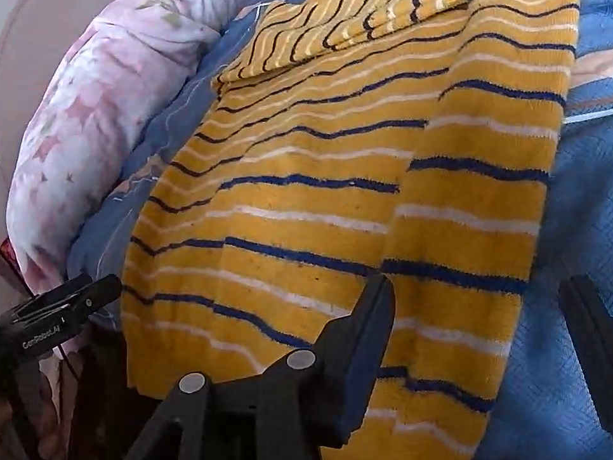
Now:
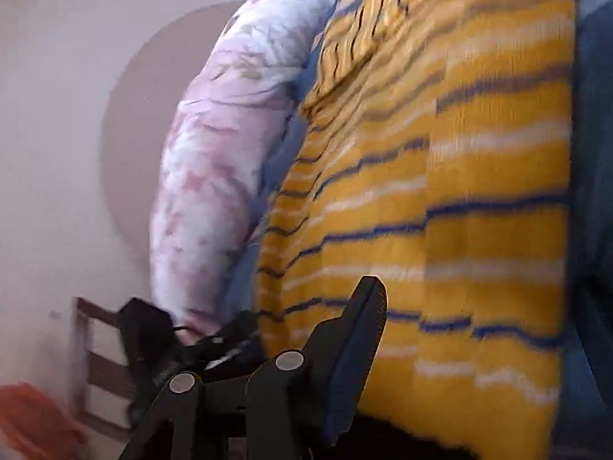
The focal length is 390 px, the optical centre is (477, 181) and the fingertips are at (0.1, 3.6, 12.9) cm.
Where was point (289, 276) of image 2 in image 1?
[167, 260]
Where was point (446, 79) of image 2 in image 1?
[426, 138]
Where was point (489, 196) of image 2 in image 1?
[454, 267]
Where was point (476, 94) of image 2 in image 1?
[460, 168]
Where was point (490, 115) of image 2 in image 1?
[469, 193]
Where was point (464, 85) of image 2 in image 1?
[449, 155]
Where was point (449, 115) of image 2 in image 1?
[427, 176]
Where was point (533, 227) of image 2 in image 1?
[488, 305]
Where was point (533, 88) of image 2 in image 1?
[515, 182]
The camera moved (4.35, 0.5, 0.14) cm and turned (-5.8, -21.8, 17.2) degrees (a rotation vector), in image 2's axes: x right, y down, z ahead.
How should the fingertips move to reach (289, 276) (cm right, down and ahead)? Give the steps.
In image 1: (167, 260)
Lens distortion: too large to triangulate
Depth by eye ≈ 28.0 cm
Right of the camera ≈ -15.0 cm
Down from the camera ≈ 7.6 cm
From the fingertips = (right, down, depth) − fingertips = (-15.0, 7.6, 28.0) − (0.1, 3.6, 12.9) = (-15.1, 4.0, 15.1) cm
Between the fingers? no
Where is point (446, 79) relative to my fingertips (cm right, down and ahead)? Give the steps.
In image 1: (426, 138)
Lens distortion: small
Corrected for the turn = (426, 138) rotated by (5.8, 21.8, -17.2) degrees = (558, 91)
Disparity in x = 558 − 446 = 112 px
Pixels from centre = 558 − 477 = 81 px
Depth = (focal length × move right − pixels from centre × move ahead) / disparity = (390 × 4.35 − 81 × 0.14) / 112 = (1696.5 − 11.34) / 112 = 1685.16 / 112 = 15.0 cm
Right of the camera = (x − centre x) × depth / focal length = (446 − 477) × 15.0 / 390 = -1.2 cm
Down from the camera = (y − centre y) × depth / focal length = (79 − 181) × 15.0 / 390 = -3.9 cm
From the fingertips = (right, down, depth) − fingertips = (-1.2, -3.9, 15.0) − (0.1, 3.6, 12.9) = (-1.3, -7.5, 2.1) cm
Between the fingers? no
